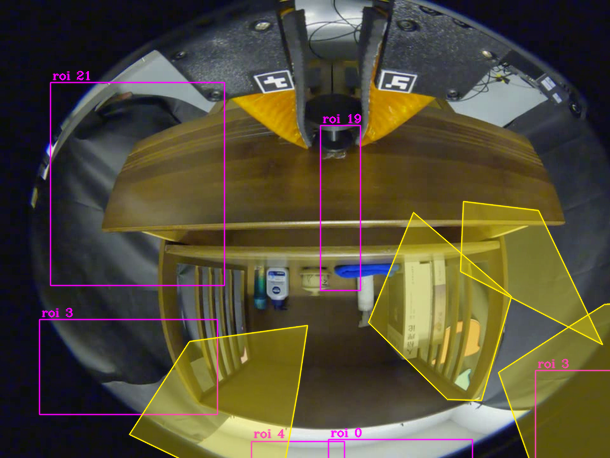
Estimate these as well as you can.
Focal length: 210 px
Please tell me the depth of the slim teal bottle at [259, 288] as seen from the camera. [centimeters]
57.0 cm
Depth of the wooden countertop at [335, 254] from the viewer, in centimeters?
24.3 cm
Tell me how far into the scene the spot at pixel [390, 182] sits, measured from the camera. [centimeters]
13.3 cm
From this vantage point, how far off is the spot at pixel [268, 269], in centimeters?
56.6 cm
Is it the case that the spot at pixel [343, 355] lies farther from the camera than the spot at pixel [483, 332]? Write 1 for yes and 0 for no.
0
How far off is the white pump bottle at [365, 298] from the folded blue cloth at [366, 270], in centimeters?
13.2 cm
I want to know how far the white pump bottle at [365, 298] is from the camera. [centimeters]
49.8 cm
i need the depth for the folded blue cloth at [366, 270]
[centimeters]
42.6 cm
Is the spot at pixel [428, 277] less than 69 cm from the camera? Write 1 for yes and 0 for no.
1
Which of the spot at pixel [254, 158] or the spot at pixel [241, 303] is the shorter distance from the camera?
the spot at pixel [254, 158]
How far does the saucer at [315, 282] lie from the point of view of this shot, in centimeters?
49.8 cm
